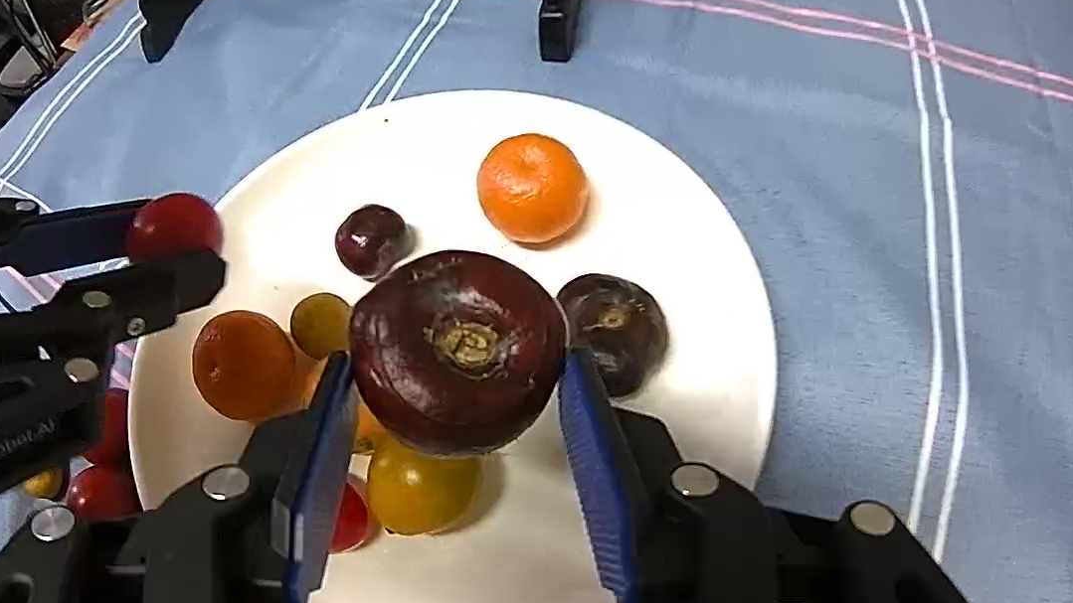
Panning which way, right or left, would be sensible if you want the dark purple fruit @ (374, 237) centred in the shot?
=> left
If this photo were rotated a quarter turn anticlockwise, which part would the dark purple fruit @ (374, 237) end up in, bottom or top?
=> bottom
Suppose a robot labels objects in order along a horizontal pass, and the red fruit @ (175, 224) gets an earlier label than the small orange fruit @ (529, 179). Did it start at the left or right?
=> left
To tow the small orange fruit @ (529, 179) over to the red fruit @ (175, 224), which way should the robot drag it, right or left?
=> left
